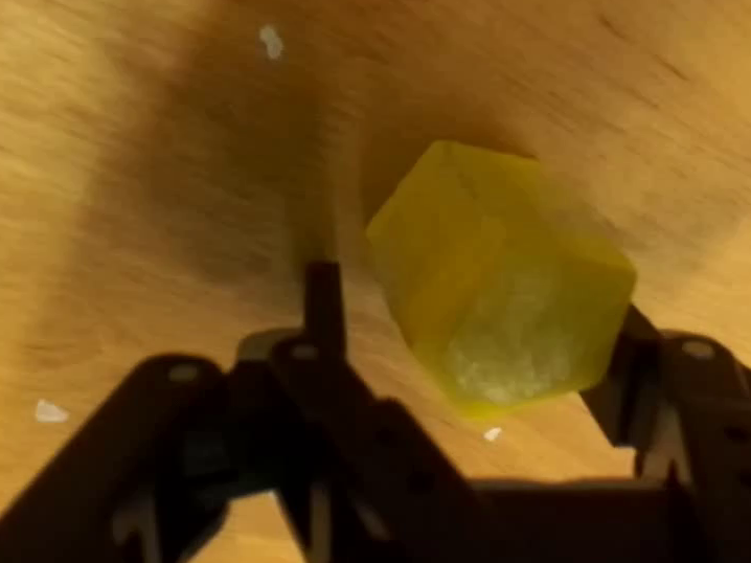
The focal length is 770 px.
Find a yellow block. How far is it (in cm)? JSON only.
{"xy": [510, 278], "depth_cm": 11.5}
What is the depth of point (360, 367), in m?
0.185
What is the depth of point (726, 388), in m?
0.111
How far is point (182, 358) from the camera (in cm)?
11.8
